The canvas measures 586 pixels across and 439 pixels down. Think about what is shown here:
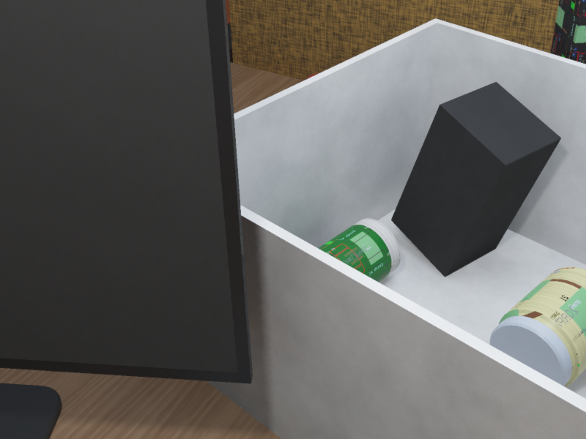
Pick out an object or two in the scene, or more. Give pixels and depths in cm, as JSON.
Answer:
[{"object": "box", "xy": [472, 176], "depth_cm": 78.5}]

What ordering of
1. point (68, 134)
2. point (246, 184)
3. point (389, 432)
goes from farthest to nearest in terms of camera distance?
point (246, 184) → point (389, 432) → point (68, 134)

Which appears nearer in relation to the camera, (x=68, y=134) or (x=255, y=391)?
(x=68, y=134)

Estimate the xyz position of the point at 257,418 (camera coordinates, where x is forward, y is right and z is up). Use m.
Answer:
(0.723, -0.031, -0.175)

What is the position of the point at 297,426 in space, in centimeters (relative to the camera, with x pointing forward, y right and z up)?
(67.8, 0.3, -17.1)

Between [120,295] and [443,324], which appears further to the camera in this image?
[120,295]

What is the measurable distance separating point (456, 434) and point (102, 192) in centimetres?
27.3

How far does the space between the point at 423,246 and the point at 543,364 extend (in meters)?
0.22

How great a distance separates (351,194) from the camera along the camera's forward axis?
901mm

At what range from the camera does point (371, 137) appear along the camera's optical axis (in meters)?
0.89

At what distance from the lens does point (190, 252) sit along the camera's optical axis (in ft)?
1.73

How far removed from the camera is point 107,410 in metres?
0.74

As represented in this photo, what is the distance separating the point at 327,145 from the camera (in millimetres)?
832

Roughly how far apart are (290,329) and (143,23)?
271 millimetres

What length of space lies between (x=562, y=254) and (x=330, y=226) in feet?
0.84

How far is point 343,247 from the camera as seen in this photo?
2.678 feet

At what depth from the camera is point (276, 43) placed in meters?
1.35

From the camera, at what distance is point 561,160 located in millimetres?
852
